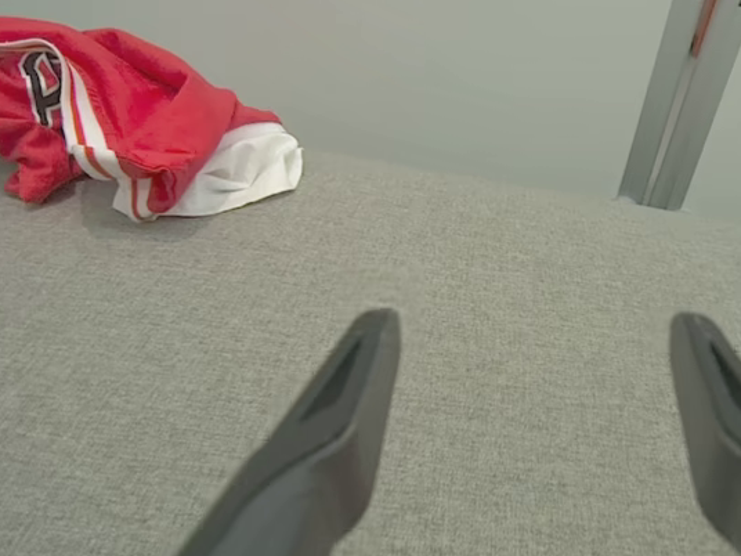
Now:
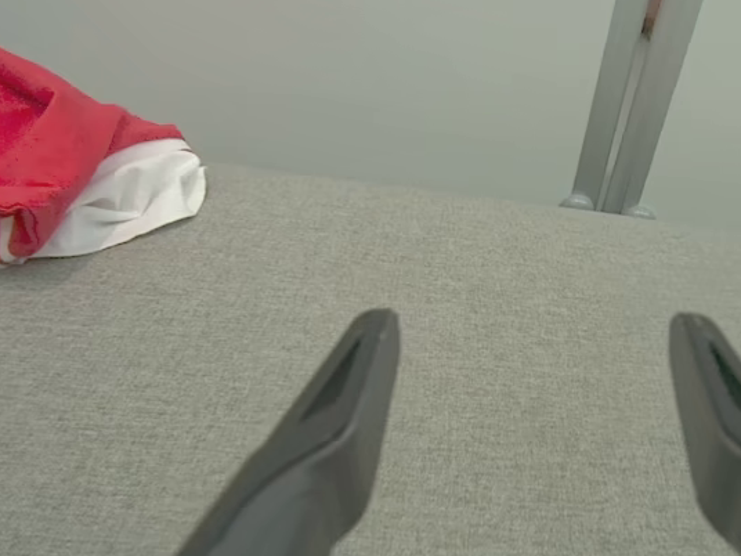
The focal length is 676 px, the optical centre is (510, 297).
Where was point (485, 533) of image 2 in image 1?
[557, 453]
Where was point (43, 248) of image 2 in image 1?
[174, 207]
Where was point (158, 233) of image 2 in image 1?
[265, 201]
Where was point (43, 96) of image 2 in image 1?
[175, 78]
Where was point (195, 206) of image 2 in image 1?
[294, 182]
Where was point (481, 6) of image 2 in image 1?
[541, 14]
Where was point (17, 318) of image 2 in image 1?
[154, 263]
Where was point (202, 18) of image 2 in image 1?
[283, 18]
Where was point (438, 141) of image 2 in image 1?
[494, 141]
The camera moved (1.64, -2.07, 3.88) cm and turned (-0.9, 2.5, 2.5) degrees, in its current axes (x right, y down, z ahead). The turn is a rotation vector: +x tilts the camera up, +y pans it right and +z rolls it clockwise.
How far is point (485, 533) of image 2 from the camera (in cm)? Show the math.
Same point in image 1: (557, 453)
Lens distortion: small
With the camera's turn undone = (557, 453) rotated by (0.9, -2.5, -2.5) degrees = (534, 440)
Shift in y = 440 − 533 = -93 px
Pixels from centre = 440 − 297 = 143 px
Depth = (focal length × move down − pixels from centre × move ahead) ÷ shift = (676 × (-2.07) − 143 × 3.88) ÷ (-93) = (-1399.32 − 554.84) ÷ (-93) = -1954.16 ÷ (-93) = 21.0 cm
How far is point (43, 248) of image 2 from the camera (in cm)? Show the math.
Same point in image 1: (174, 207)
Lens distortion: small
With the camera's turn undone = (174, 207) rotated by (0.9, -2.5, -2.5) degrees = (132, 210)
Shift in x = 132 − 43 = 89 px
Pixels from centre = 132 − 510 = -378 px
Depth = (focal length × move right − pixels from centre × move ahead) ÷ shift = (676 × 1.64 − (-378) × 3.88) ÷ 89 = (1108.64 − (-1466.64)) ÷ 89 = 2575.28 ÷ 89 = 28.9 cm
